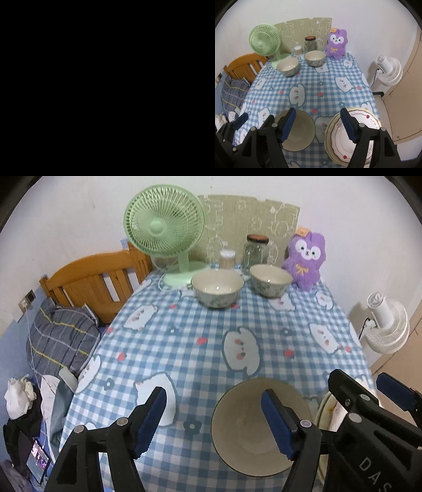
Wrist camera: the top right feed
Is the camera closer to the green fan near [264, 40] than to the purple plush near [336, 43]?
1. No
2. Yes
2

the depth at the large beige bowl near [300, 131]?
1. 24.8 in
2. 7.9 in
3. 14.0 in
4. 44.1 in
2

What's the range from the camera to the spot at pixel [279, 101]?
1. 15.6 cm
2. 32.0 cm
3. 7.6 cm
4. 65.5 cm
2

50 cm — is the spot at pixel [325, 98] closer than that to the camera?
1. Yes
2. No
1

